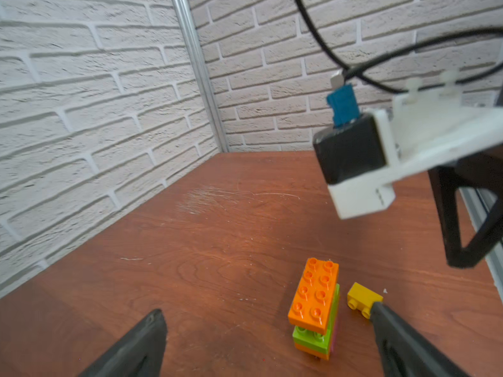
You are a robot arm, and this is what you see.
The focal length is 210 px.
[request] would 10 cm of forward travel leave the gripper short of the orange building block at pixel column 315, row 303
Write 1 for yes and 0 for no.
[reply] 0
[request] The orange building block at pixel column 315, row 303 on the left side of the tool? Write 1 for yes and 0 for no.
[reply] 0
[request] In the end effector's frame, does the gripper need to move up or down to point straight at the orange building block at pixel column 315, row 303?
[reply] down
